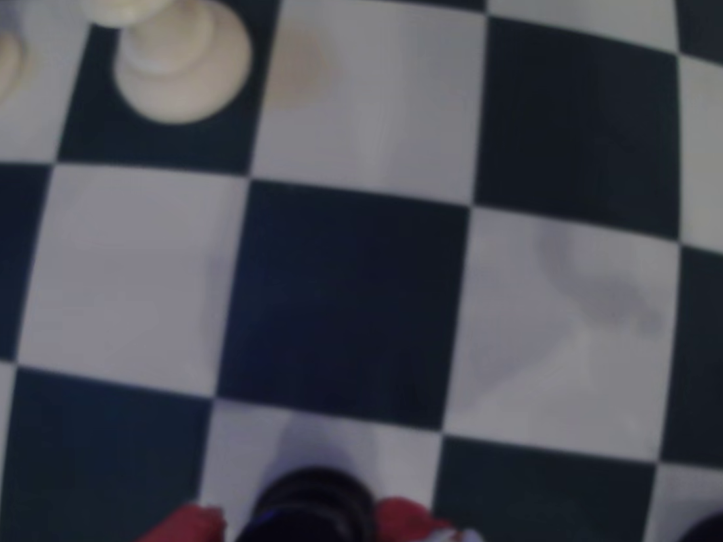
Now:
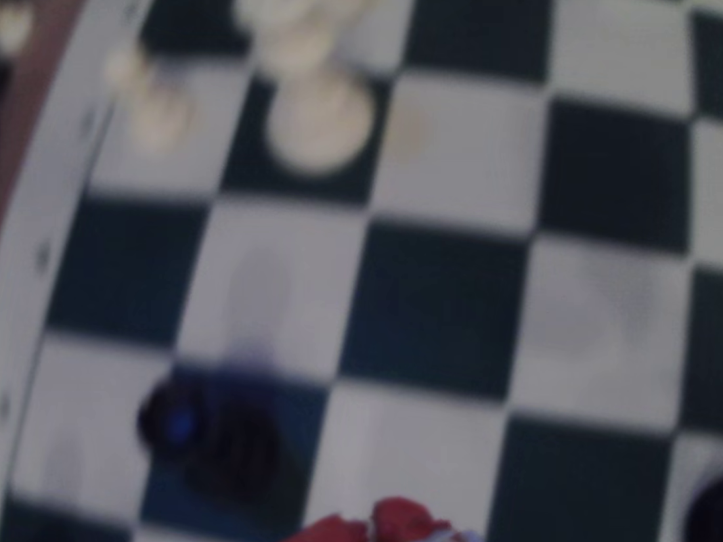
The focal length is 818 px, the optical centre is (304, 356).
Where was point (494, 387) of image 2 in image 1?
[425, 403]
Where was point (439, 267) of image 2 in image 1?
[349, 242]
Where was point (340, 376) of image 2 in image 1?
[222, 385]
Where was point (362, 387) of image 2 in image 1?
[252, 400]
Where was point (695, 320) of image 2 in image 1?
[688, 318]
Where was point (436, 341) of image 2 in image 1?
[345, 344]
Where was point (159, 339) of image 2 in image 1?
[0, 341]
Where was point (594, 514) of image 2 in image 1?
out of view
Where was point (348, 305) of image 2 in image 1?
[228, 295]
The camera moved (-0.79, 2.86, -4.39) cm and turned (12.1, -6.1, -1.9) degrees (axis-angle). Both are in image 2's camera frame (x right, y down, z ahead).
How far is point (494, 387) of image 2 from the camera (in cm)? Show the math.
In image 1: (425, 403)
Lens distortion: small
Corrected for the turn = (425, 403) rotated by (-12.1, 6.1, 1.9) degrees = (518, 590)
Parallax in y = 590 - 387 = 203 px
Pixels from centre = 590 - 356 = 234 px
Depth = (focal length * move down - pixels from centre * move ahead) / parallax = (818 * 2.86 - 234 * (-4.39)) / 203 = (2339.48 - (-1027.26)) / 203 = 3366.74 / 203 = 16.6 cm
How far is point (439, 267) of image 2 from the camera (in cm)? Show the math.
In image 1: (349, 242)
Lens distortion: small
Corrected for the turn = (349, 242) rotated by (-12.1, 6.1, 1.9) degrees = (438, 418)
Parallax in y = 418 - 267 = 151 px
Pixels from centre = 418 - 356 = 62 px
Depth = (focal length * move down - pixels from centre * move ahead) / parallax = (818 * 2.86 - 62 * (-4.39)) / 151 = (2339.48 - (-272.18)) / 151 = 2611.66 / 151 = 17.3 cm
